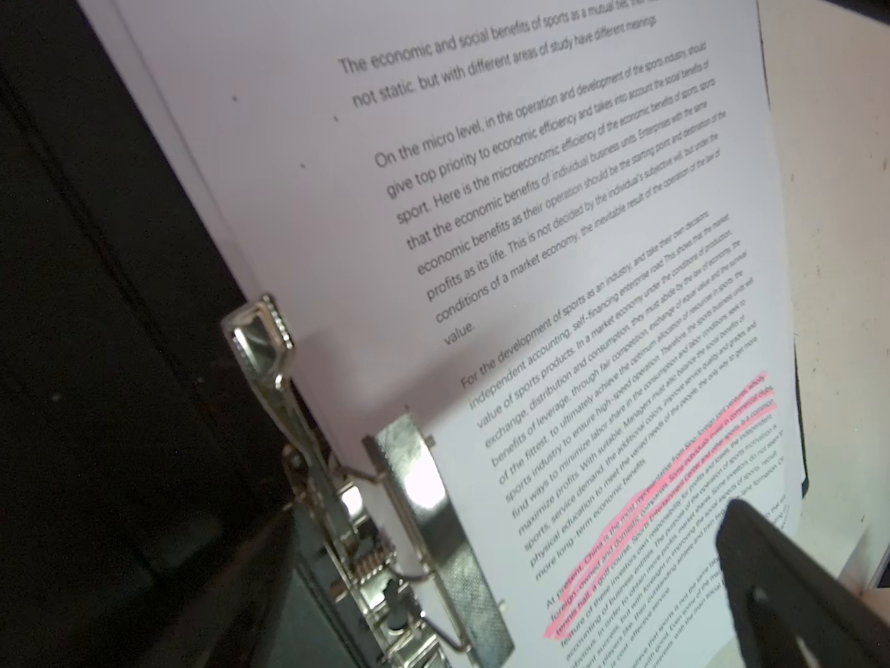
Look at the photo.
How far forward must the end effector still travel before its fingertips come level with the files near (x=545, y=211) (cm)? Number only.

6.6

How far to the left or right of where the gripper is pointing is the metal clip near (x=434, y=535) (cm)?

left: 1.3

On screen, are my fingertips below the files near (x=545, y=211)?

yes

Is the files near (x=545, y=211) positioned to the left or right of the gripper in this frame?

right

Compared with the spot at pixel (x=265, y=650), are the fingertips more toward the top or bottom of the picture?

top

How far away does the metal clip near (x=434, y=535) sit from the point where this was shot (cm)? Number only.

8.9

